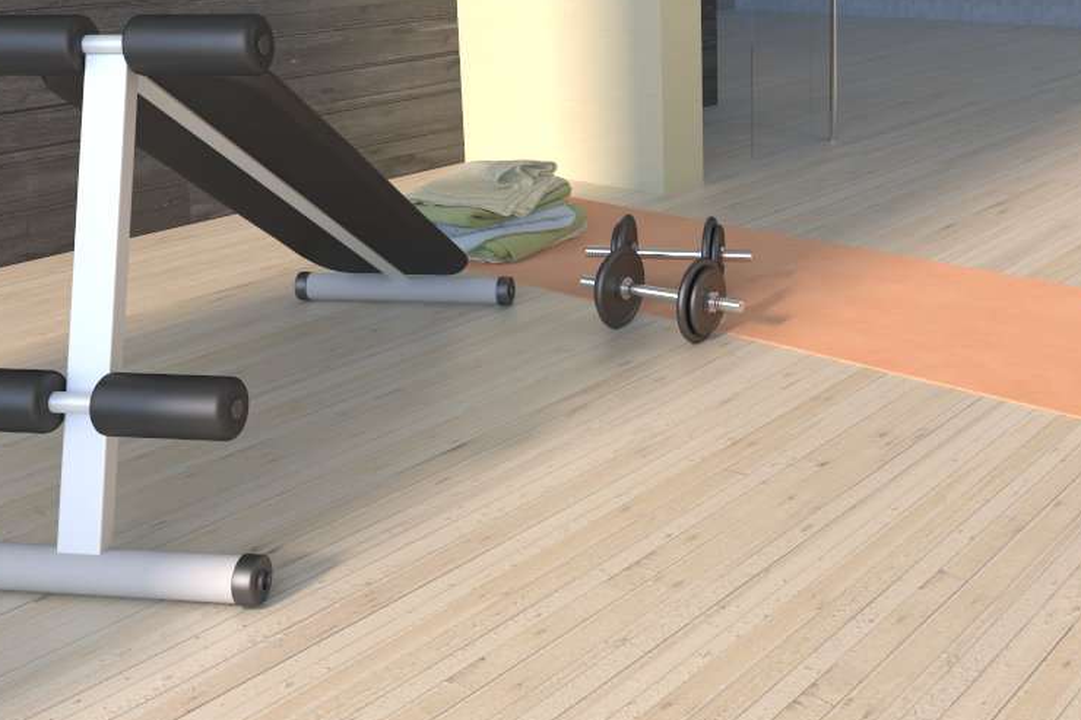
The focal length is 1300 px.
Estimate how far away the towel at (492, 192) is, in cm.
339.2
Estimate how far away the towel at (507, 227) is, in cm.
340.3
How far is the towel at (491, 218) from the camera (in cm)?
340.3
